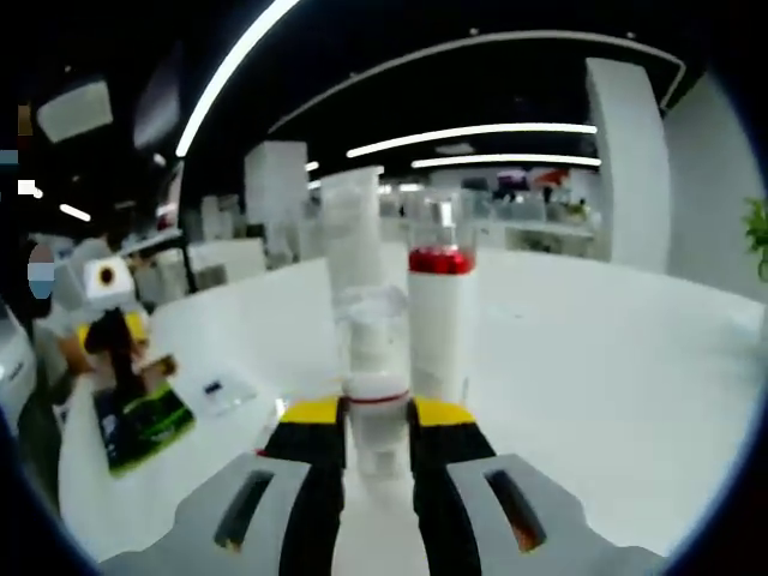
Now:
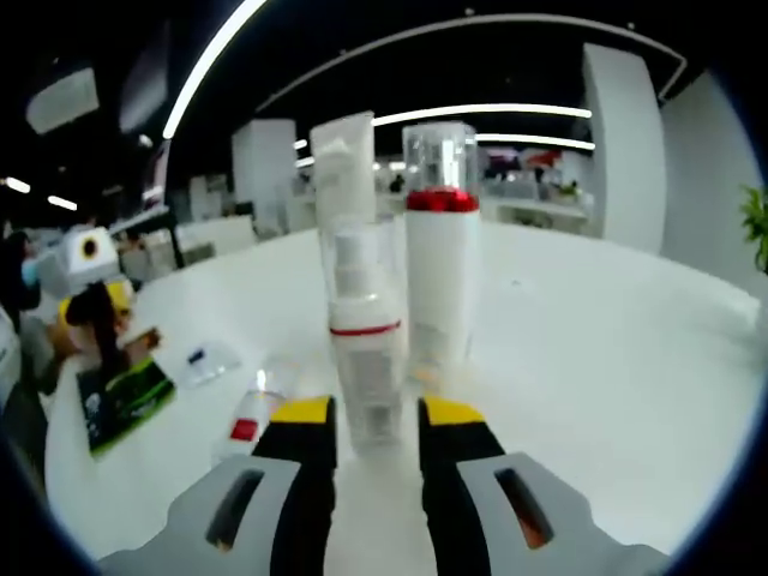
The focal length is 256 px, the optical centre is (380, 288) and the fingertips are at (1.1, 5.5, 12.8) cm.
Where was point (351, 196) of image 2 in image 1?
[359, 250]
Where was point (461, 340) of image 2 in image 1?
[457, 386]
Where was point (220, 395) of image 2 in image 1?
[237, 426]
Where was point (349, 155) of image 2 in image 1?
[357, 203]
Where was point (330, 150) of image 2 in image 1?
[339, 198]
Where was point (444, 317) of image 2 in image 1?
[442, 365]
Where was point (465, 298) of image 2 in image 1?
[460, 348]
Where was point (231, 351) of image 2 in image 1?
[246, 382]
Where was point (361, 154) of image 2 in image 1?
[369, 206]
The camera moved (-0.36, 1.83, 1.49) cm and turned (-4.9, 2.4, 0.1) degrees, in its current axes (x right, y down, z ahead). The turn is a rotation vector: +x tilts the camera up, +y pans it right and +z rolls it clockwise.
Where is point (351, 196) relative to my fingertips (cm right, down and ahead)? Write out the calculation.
Match in image 1: (359, 250)
Lens distortion: too large to triangulate
Depth ~ 16.3 cm
Right of the camera ~ -2.0 cm
Down from the camera ~ -6.2 cm
Offset = (right, down, depth) - fingertips = (-2.0, -6.2, 16.3) - (1.1, 5.5, 12.8) = (-3.1, -11.7, 3.5) cm
Between the fingers? no
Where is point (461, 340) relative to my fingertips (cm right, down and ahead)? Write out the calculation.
Match in image 1: (457, 386)
Lens distortion: too large to triangulate
Depth ~ 14.6 cm
Right of the camera ~ 4.8 cm
Down from the camera ~ 3.1 cm
Offset = (right, down, depth) - fingertips = (4.8, 3.1, 14.6) - (1.1, 5.5, 12.8) = (3.7, -2.4, 1.8) cm
Between the fingers? no
